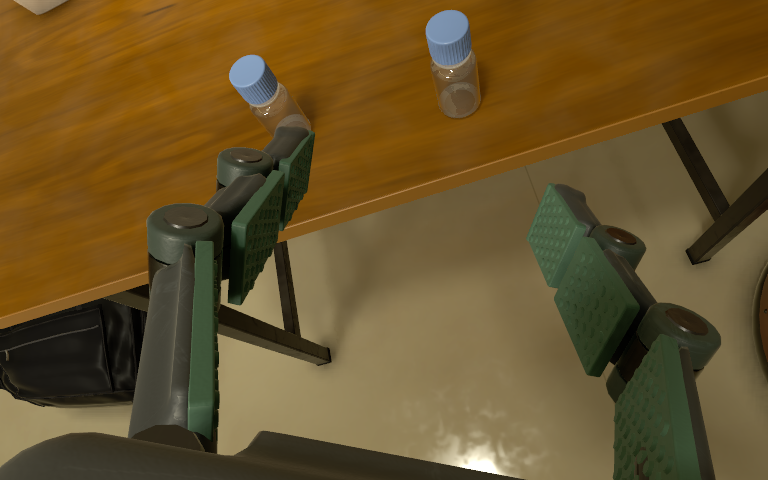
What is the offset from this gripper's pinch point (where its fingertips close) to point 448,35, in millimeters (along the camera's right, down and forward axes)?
(21, -101, 101)

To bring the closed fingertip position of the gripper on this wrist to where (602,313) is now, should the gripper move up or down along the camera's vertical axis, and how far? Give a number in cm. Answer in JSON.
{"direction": "down", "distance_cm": 3.0}

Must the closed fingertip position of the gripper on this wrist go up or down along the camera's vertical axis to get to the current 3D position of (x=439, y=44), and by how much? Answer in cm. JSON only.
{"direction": "up", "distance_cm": 9.6}

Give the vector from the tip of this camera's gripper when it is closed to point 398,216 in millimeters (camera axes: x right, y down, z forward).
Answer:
(19, -42, 959)

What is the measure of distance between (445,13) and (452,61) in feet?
0.085

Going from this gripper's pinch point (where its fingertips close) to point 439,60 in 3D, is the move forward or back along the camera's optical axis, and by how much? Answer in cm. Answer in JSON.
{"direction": "forward", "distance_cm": 11.4}

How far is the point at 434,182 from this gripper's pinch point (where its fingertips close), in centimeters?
15.6

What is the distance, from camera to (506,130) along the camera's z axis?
0.321 metres

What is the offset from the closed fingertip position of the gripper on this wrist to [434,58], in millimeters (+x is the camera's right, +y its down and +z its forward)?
(15, -94, 116)

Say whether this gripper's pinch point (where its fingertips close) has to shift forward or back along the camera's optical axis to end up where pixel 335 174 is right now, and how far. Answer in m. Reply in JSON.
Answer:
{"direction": "forward", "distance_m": 0.171}

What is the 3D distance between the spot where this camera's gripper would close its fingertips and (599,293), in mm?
64

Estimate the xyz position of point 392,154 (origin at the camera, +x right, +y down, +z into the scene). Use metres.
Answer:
(0.006, -0.058, 0.335)

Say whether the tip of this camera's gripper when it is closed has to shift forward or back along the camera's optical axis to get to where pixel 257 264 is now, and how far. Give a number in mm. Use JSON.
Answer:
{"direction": "back", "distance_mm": 38}

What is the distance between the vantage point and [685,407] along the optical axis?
0.089m

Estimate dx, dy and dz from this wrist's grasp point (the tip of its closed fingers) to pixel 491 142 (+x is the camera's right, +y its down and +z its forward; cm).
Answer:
(5.6, -5.2, 15.1)

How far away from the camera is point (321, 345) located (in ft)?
3.498

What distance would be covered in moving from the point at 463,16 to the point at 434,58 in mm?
27

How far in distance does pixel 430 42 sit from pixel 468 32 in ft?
0.070

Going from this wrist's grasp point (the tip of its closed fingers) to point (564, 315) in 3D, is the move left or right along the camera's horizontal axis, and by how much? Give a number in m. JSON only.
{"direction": "right", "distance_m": 0.040}

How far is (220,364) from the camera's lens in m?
1.108
